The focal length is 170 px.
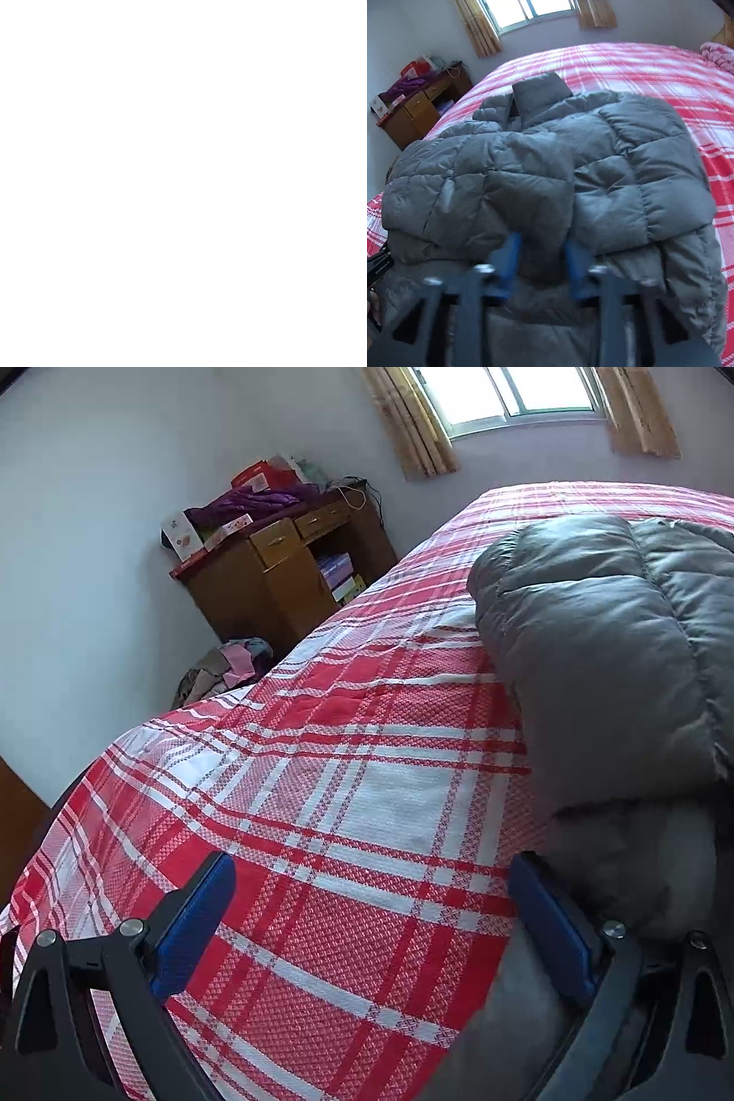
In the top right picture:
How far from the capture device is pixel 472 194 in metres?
0.126

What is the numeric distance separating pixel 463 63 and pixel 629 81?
2320 mm

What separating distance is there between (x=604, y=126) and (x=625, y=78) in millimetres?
282

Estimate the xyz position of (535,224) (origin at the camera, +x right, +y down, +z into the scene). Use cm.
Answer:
(-1.0, 2.8, 11.4)

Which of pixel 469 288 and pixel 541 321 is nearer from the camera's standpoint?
pixel 469 288

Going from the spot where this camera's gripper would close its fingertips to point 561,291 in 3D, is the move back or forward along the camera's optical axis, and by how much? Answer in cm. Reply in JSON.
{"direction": "back", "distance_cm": 3.0}

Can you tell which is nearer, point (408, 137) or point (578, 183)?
point (578, 183)

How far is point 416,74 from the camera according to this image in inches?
50.30

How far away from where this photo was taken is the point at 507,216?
119mm

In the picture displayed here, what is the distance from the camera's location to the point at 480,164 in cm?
13.4

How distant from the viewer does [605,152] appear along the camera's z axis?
15.7cm

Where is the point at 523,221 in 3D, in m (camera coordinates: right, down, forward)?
(-0.018, 0.026, 0.116)

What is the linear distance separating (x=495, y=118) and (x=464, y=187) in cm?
21.5

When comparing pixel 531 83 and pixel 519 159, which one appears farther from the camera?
pixel 531 83

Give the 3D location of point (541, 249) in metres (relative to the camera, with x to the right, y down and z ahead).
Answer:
(-0.006, 0.045, 0.112)

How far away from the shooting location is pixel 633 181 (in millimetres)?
127

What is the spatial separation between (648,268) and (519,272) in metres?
0.094

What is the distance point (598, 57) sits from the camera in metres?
0.529

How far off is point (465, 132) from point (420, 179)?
6.90 inches

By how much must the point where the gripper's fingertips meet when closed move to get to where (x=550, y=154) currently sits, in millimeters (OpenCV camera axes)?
(7, -65, 2)

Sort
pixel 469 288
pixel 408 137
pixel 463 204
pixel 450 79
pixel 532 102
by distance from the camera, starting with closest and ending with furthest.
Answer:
pixel 469 288 → pixel 463 204 → pixel 532 102 → pixel 408 137 → pixel 450 79

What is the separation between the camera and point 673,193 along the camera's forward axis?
10.6 centimetres

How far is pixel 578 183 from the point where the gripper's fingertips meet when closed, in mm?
56

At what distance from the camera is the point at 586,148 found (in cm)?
16.6

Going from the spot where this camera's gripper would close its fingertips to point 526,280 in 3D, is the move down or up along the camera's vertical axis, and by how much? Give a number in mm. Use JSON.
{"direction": "down", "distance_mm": 28}

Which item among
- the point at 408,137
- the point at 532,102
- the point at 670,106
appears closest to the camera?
the point at 670,106

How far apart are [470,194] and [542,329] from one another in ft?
0.382
